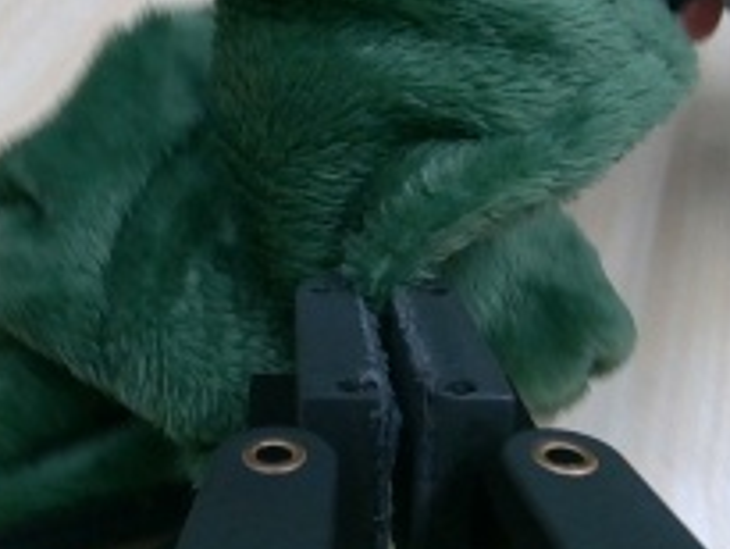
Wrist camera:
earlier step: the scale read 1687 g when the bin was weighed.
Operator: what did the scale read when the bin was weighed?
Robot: it read 1687 g.
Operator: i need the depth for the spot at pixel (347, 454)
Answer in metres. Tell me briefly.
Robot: It's 0.079 m away.
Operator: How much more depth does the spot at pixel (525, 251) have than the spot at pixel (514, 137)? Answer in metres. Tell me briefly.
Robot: Roughly 0.036 m farther from the camera.
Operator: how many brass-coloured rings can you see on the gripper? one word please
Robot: two
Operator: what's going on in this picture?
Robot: a black two-jaw gripper is right up against a fuzzy green plush item lying on a pale, wood-look surface.
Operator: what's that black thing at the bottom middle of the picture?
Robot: it's the gripper with its two jaws close together.
